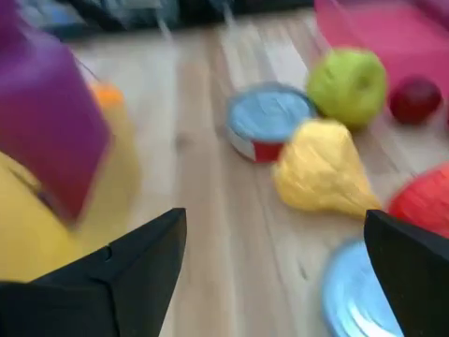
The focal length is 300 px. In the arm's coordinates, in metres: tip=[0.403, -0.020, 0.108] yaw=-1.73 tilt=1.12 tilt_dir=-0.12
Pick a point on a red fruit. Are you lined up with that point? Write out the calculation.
Red fruit: at (416, 97)
Spot straight below the gripper: (277, 325)
Offset right in the picture ≈ 0.144 m
Offset up in the picture ≈ 0.186 m
Picture right, in the arm's axes = (cos(yaw), sin(yaw)) = (cos(-1.73), sin(-1.73)) = (-0.159, -0.987)
Picture up, in the arm's axes = (-sin(yaw), cos(yaw)) = (0.987, -0.159)
Move = offset right × picture right + offset up × picture up = 0.144 × (-0.159, -0.987) + 0.186 × (0.987, -0.159) = (0.161, -0.172) m
Target = tip + move = (0.403, -0.020) + (0.161, -0.172) = (0.564, -0.192) m
Distance to move = √(0.161² + (-0.172)²) = 0.236 m
Lined up (within 0.02 m)? 0.236 ≥ 0.02, so no
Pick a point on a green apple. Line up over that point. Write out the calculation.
Green apple: at (347, 84)
Spot straight below the gripper: (277, 325)
Offset right in the picture ≈ 0.073 m
Offset up in the picture ≈ 0.176 m
Picture right, in the arm's axes = (cos(yaw), sin(yaw)) = (cos(-1.73), sin(-1.73)) = (-0.159, -0.987)
Picture up, in the arm's axes = (-sin(yaw), cos(yaw)) = (0.987, -0.159)
Move = offset right × picture right + offset up × picture up = 0.073 × (-0.159, -0.987) + 0.176 × (0.987, -0.159) = (0.162, -0.100) m
Target = tip + move = (0.403, -0.020) + (0.162, -0.100) = (0.565, -0.120) m
Distance to move = √(0.162² + (-0.100)²) = 0.190 m
Already lined up (within 0.02 m)? 0.190 ≥ 0.02, so no
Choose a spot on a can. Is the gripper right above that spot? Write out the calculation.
Can: at (270, 108)
Spot straight below the gripper: (277, 325)
Offset right in the picture ≈ 0.005 m (measured in the arm's xy plane; from this camera angle, the point appears left of the landing spot)
Offset up in the picture ≈ 0.187 m
Picture right, in the arm's axes = (cos(yaw), sin(yaw)) = (cos(-1.73), sin(-1.73)) = (-0.159, -0.987)
Picture up, in the arm's axes = (-sin(yaw), cos(yaw)) = (0.987, -0.159)
Move = offset right × picture right + offset up × picture up = 0.005 × (-0.159, -0.987) + 0.187 × (0.987, -0.159) = (0.184, -0.035) m
Target = tip + move = (0.403, -0.020) + (0.184, -0.035) = (0.587, -0.055) m
Distance to move = √(0.184² + (-0.035)²) = 0.187 m
Lined up (within 0.02 m)? 0.187 ≥ 0.02, so no
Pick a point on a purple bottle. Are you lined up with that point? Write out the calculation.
Purple bottle: at (19, 92)
Spot straight below the gripper: (277, 325)
Offset right in the picture ≈ -0.137 m
Offset up in the picture ≈ 0.083 m
Picture right, in the arm's axes = (cos(yaw), sin(yaw)) = (cos(-1.73), sin(-1.73)) = (-0.159, -0.987)
Picture up, in the arm's axes = (-sin(yaw), cos(yaw)) = (0.987, -0.159)
Move = offset right × picture right + offset up × picture up = -0.137 × (-0.159, -0.987) + 0.083 × (0.987, -0.159) = (0.104, 0.122) m
Target = tip + move = (0.403, -0.020) + (0.104, 0.122) = (0.507, 0.102) m
Distance to move = √(0.104² + 0.122²) = 0.160 m
Lined up (within 0.02 m)? 0.160 ≥ 0.02, so no
